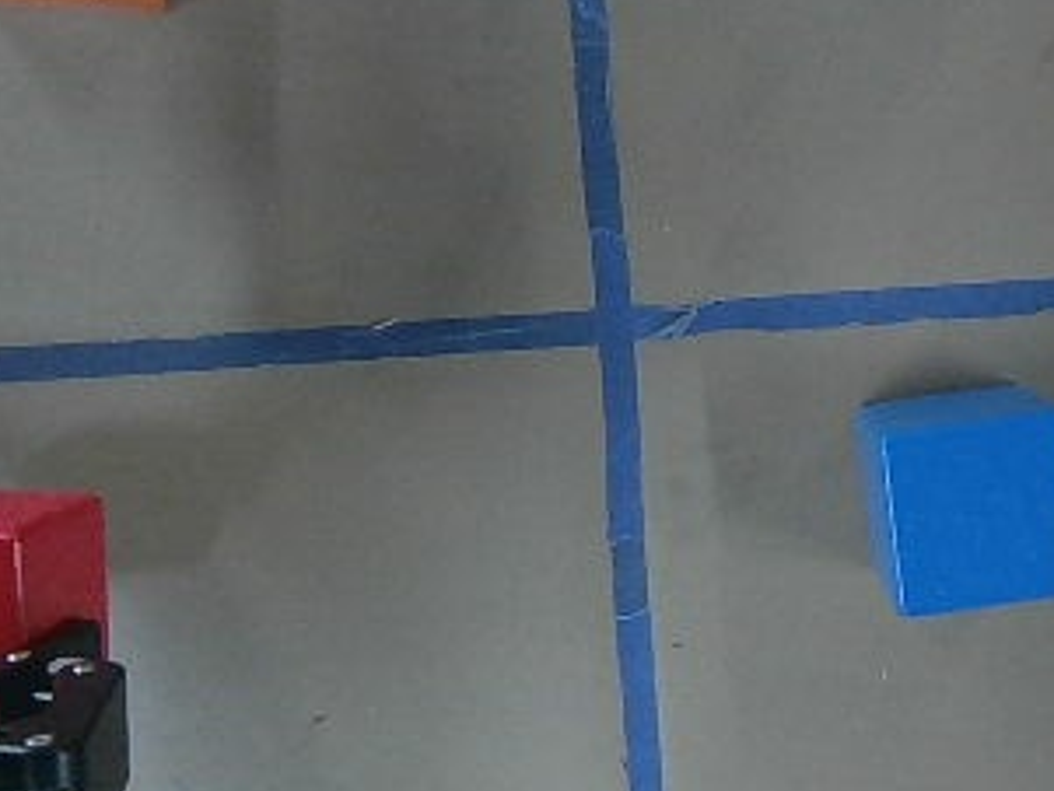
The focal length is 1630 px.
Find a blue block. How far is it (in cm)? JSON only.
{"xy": [975, 502], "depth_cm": 41.4}
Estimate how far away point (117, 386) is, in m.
0.452
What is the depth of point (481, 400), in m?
0.456
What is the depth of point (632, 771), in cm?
47.7
